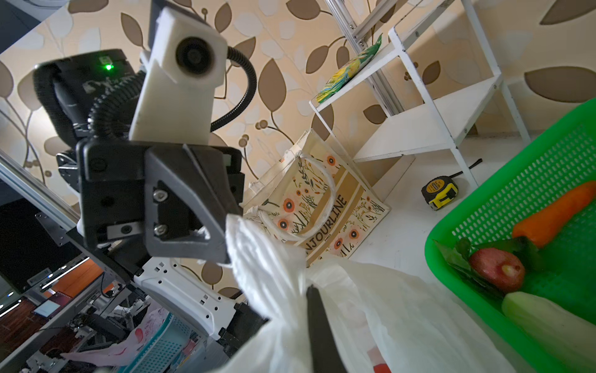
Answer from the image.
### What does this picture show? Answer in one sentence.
A robot arm and a white plastic bag are in front of a white surface with a floral tote bag, a small white shelf and a green basket of vegetables.

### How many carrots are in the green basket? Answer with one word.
One

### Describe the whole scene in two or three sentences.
A black and white robot arm with a camera on it is on the left, and a white plastic bag fills the bottom middle of the view. Behind them, a flowery tote bag, a white shelf and a yellow and black tape measure sit on a white surface, with a green basket of vegetables on the right. The wall has a leaf-patterned wallpaper, and a blue basket and other clutter can be seen at the lower left.

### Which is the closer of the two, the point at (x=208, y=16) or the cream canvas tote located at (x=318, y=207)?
The cream canvas tote located at (x=318, y=207).

